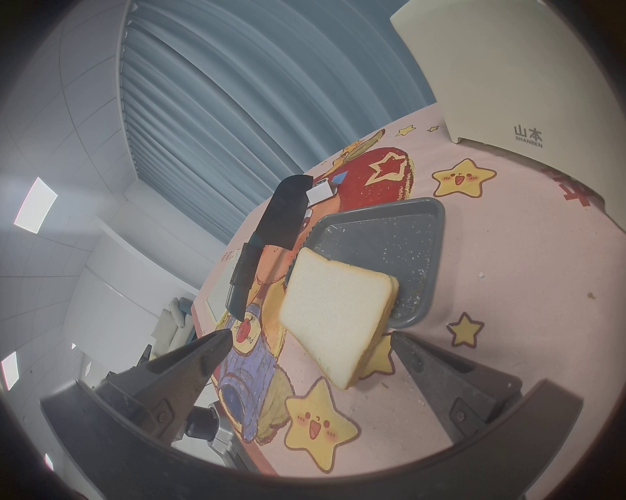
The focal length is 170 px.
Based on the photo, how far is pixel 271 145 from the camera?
1012mm

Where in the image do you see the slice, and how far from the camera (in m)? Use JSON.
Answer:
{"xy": [332, 313], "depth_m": 0.109}

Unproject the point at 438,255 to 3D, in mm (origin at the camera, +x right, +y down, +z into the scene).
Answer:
(89, 4, 103)

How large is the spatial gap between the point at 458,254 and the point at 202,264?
4069 mm

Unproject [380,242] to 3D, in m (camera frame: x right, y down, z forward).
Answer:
(0.061, -0.007, 0.145)

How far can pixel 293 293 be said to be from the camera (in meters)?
0.151

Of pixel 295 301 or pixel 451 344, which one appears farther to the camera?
pixel 295 301

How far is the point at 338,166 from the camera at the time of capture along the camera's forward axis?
364 millimetres

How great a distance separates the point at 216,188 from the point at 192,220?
77.90 inches

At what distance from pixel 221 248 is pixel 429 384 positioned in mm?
4011

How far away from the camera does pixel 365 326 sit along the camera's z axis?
0.089 meters

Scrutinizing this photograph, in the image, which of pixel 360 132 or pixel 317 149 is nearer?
pixel 360 132

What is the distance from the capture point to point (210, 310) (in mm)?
386

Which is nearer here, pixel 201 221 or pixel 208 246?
pixel 201 221

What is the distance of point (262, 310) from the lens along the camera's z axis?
22.2 centimetres

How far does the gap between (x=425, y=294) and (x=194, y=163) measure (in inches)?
84.54

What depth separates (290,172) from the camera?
1163 mm

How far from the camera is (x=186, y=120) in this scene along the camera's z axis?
99.5cm
